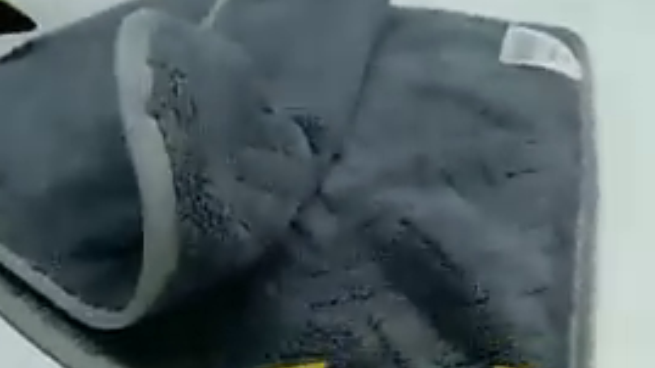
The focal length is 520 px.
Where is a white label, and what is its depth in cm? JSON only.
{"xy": [541, 47], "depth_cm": 30.3}
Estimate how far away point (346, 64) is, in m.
0.267
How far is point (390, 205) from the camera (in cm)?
17.6
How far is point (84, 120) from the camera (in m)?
0.219
